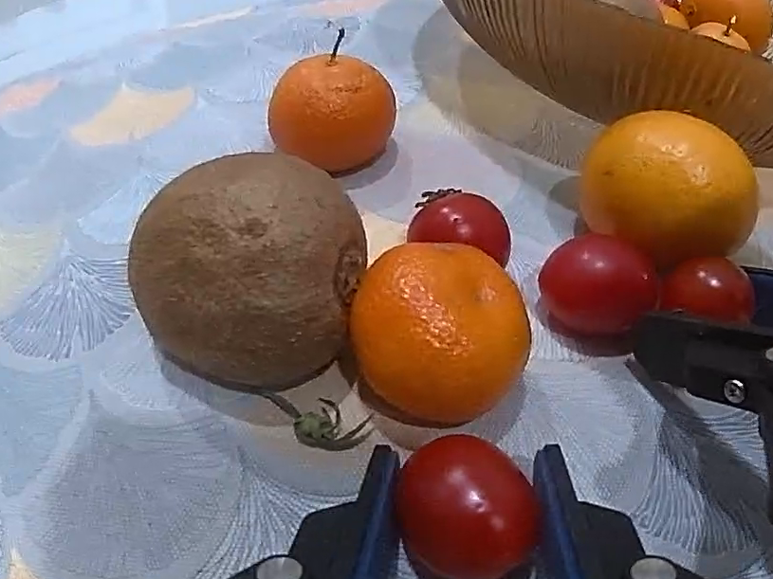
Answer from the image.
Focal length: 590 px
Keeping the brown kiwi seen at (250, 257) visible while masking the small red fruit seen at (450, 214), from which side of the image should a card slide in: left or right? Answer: Right
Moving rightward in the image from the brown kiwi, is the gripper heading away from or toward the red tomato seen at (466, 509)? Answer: Toward
